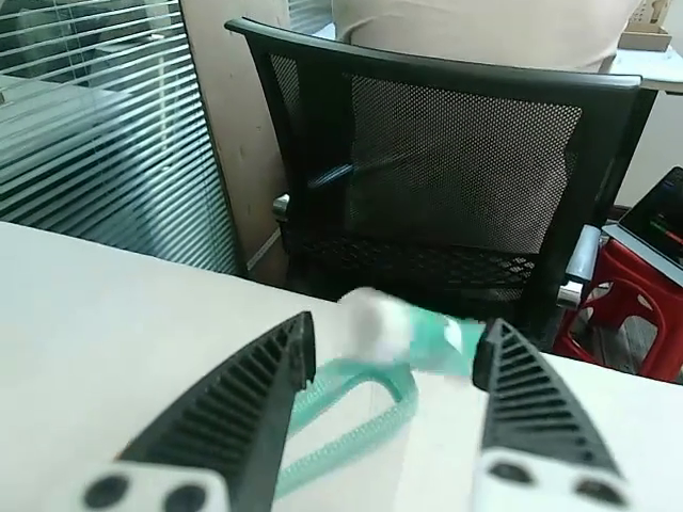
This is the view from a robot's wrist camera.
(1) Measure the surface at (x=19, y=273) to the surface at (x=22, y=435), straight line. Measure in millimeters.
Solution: 218 millimeters
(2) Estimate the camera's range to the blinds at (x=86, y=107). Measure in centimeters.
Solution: 73.8 centimeters
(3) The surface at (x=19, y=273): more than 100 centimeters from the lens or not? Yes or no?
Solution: no
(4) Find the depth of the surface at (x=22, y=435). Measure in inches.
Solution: 14.9 inches
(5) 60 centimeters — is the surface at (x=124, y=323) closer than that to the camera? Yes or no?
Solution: yes
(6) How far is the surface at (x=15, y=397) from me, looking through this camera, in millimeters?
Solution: 407 millimeters
